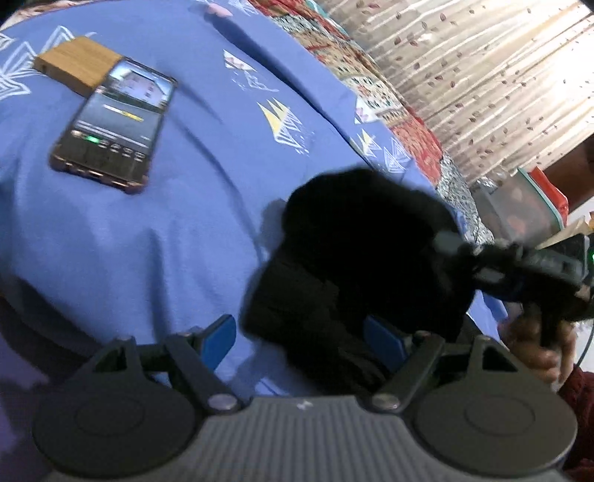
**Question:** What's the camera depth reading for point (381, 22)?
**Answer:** 90.5 centimeters, roughly.

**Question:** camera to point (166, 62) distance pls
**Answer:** Around 23.3 centimeters.

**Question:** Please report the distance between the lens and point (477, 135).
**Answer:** The camera is 119.9 centimeters from point (477, 135).

